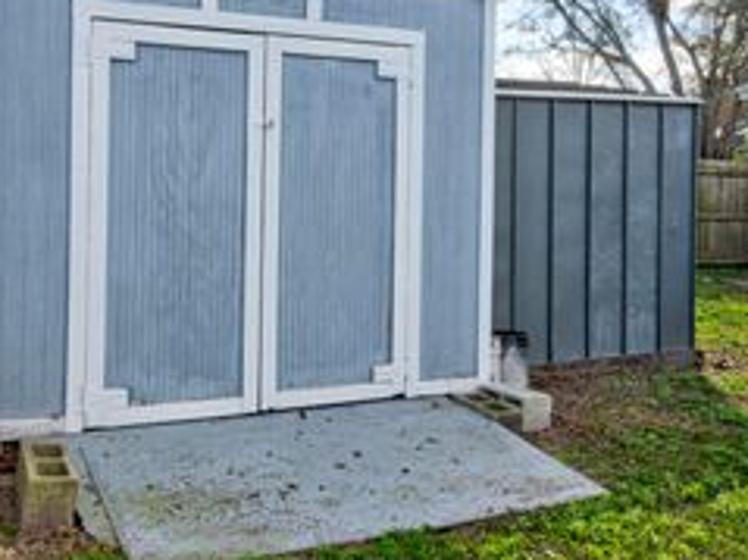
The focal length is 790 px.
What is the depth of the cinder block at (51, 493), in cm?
293.2
